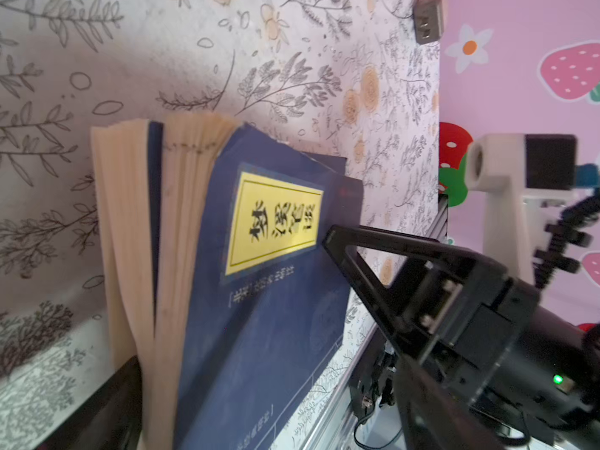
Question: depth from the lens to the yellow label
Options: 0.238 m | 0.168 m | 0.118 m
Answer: 0.118 m

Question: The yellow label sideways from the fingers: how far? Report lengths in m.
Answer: 0.002 m right

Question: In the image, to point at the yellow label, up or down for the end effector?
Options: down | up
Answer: up

